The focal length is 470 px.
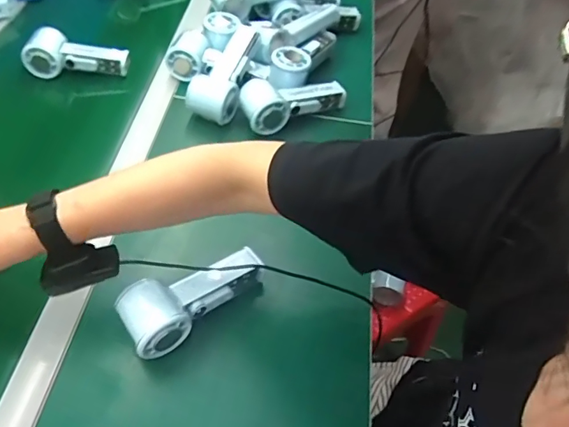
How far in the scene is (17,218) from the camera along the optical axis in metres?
0.37

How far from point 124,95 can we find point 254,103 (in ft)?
0.80

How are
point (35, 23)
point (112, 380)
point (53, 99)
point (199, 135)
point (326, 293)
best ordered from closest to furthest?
1. point (112, 380)
2. point (326, 293)
3. point (199, 135)
4. point (53, 99)
5. point (35, 23)

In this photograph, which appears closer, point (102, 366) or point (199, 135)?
point (102, 366)

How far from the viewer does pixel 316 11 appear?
31.82 inches

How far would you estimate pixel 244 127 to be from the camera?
678 mm

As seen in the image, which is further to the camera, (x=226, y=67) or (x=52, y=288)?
(x=226, y=67)

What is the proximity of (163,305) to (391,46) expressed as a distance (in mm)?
1099

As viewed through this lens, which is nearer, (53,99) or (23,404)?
(23,404)

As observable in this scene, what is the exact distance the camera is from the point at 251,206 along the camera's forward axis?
399 mm

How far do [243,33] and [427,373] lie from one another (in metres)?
0.55

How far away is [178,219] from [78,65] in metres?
0.45

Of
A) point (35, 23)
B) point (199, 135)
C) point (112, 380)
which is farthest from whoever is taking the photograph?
point (35, 23)

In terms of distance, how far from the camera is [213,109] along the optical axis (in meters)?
0.65

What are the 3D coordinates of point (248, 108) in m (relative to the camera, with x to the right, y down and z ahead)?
(-0.053, -0.149, 0.667)

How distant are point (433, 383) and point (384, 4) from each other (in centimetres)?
85.5

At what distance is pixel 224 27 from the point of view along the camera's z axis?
0.73 metres

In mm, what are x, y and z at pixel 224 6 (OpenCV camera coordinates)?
(-99, -338, 767)

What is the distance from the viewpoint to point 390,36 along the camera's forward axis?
1254 millimetres

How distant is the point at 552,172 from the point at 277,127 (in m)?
0.44

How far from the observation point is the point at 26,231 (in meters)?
0.37

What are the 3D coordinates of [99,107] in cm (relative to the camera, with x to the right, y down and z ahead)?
(-31.5, -18.1, 77.0)

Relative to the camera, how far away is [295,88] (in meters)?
0.67
